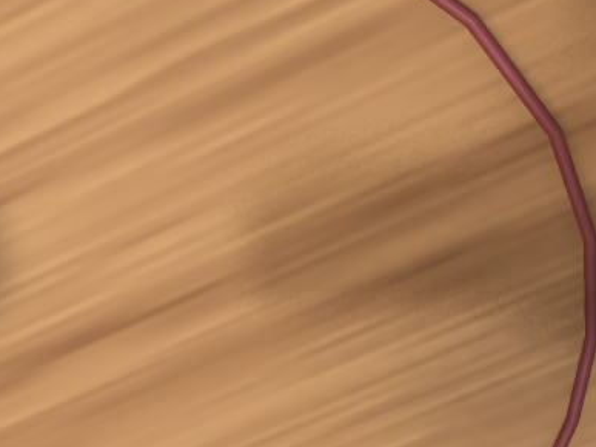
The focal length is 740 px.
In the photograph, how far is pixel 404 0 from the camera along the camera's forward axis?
172 mm

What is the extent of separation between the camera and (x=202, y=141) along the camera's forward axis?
0.18 m

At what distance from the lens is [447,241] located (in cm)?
18.5

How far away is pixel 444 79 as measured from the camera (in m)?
0.17

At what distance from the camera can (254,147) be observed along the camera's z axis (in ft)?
0.60

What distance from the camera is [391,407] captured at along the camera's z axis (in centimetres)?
19.9
